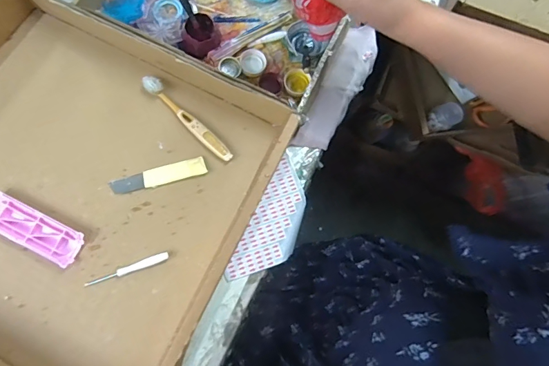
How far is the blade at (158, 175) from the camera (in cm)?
42.3
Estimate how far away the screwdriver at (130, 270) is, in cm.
39.0
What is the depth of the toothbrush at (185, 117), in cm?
44.9
